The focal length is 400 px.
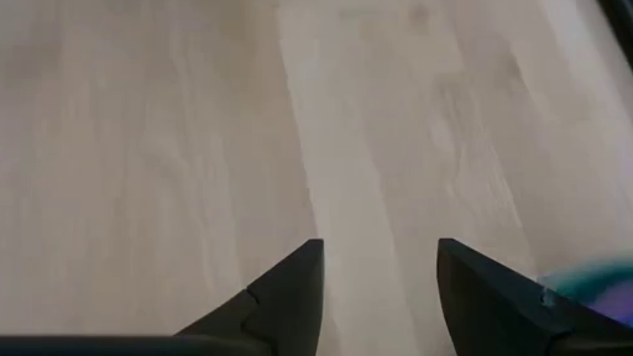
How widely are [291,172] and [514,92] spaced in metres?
0.19

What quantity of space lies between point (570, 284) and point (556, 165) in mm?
108

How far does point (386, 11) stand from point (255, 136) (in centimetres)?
15.1

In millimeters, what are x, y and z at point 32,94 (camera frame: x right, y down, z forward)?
(-170, -50, 251)

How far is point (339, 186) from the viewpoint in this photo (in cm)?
25.6

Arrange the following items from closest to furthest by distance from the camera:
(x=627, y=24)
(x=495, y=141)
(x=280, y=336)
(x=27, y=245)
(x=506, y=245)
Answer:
1. (x=280, y=336)
2. (x=27, y=245)
3. (x=506, y=245)
4. (x=495, y=141)
5. (x=627, y=24)

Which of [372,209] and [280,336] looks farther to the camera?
[372,209]

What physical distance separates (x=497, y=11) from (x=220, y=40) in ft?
0.76

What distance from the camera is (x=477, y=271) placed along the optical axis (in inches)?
3.18

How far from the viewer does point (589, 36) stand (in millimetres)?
340

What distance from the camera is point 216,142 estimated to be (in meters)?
0.26

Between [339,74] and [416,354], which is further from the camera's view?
[339,74]

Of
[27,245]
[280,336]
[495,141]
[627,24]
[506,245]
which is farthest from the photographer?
[627,24]

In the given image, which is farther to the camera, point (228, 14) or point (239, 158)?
point (228, 14)

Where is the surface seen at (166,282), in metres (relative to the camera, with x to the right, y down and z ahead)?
(-0.081, 0.057, 0.221)

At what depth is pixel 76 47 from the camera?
26.7cm

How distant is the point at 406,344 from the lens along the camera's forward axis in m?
0.23

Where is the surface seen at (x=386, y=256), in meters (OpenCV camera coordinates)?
(0.043, 0.048, 0.243)

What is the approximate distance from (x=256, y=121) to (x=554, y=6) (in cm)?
28.9

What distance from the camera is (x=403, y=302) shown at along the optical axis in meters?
0.23

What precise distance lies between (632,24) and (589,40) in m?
0.04

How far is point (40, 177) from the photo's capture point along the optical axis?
23.3 cm

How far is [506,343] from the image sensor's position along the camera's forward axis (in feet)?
0.22
